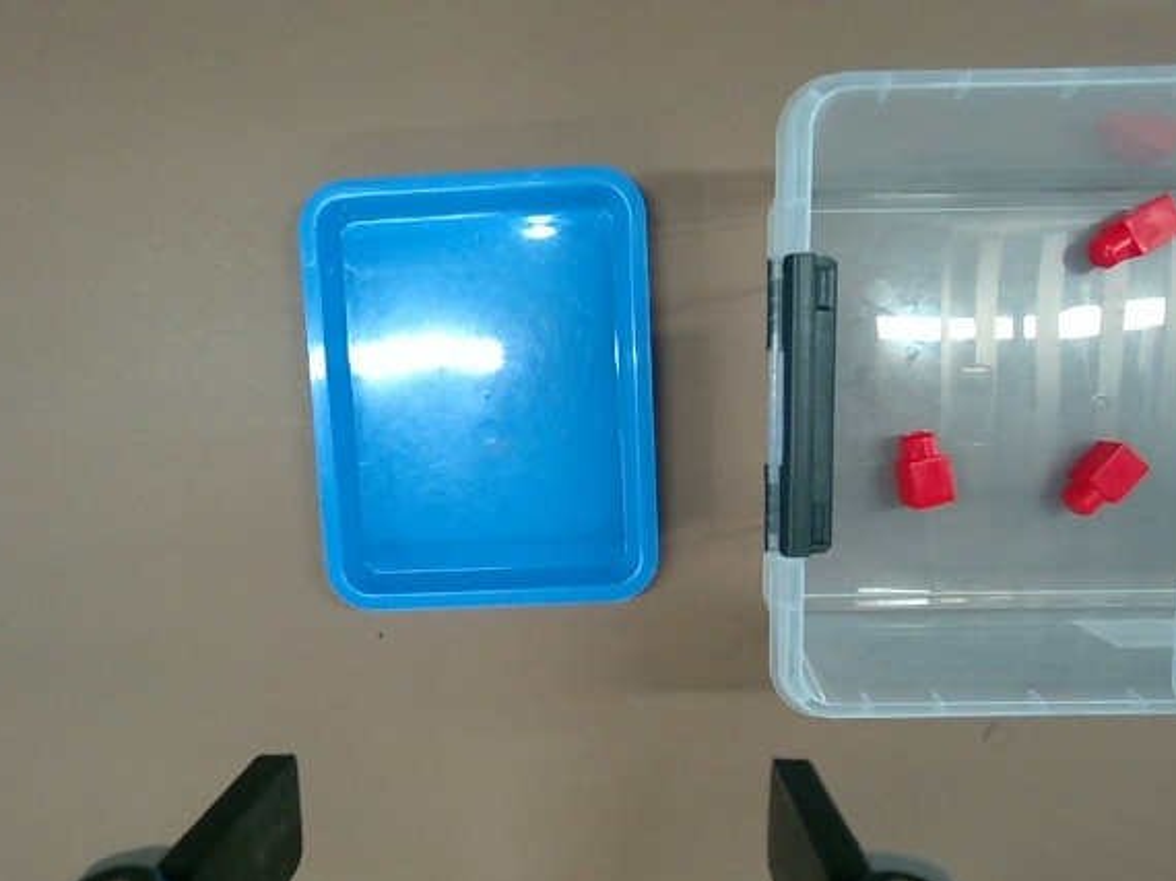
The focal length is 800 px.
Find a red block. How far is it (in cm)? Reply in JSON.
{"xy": [1111, 469], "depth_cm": 60.4}
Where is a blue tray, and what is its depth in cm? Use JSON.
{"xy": [479, 324], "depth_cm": 63.4}
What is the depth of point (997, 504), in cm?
64.0
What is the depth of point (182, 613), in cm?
66.5
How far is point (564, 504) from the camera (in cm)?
65.0
